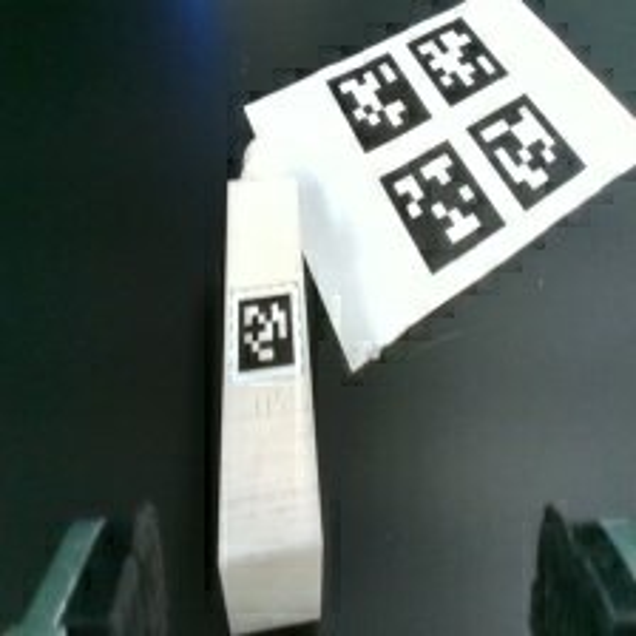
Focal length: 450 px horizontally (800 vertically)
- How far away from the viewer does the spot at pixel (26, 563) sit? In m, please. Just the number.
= 0.160
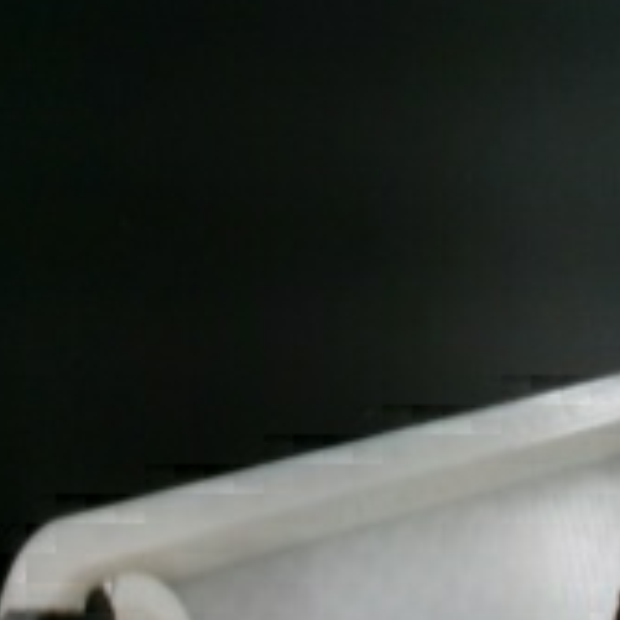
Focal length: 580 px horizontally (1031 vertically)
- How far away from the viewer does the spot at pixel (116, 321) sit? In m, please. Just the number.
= 0.172
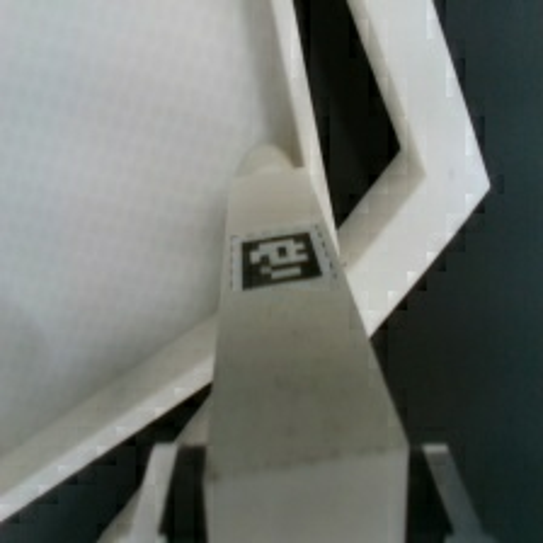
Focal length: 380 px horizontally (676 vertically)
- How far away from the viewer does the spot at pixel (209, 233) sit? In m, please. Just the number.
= 0.183
